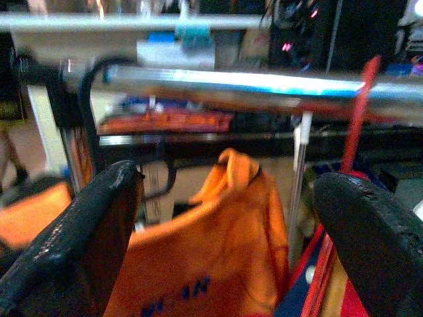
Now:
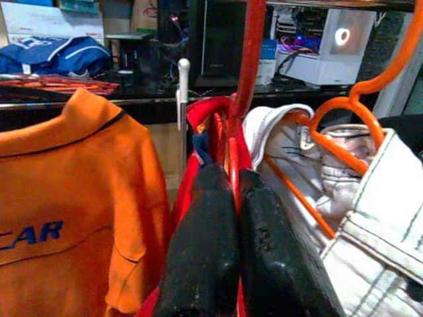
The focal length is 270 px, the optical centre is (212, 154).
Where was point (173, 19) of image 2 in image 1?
[286, 48]
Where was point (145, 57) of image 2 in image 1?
hidden
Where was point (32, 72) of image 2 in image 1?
[156, 102]
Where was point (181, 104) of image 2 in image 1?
[301, 145]
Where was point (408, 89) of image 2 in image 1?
out of view
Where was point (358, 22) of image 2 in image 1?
out of view
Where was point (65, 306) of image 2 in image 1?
out of view
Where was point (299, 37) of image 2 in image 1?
out of view
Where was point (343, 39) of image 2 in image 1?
out of view
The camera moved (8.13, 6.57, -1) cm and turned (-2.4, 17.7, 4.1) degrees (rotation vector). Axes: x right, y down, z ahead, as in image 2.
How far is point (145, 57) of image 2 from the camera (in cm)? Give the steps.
In image 1: hidden, so can't triangulate
Depth by eye ≈ 90.0 cm
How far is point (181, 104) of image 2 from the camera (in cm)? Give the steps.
In image 1: (301, 145)
Lens distortion: small
Without the rotation = (301, 145) rotated by (2.4, -17.7, -4.1) degrees = (214, 131)
Shift in x = 214 − 181 = 33 px
Pixels from centre = 214 − 212 = 2 px
Depth = (focal length × move right − pixels from centre × move ahead) ÷ shift = (270 × 8.13 − 2 × (-1)) ÷ 33 = (2195.1 − (-2)) ÷ 33 = 2197.1 ÷ 33 = 66.6 cm
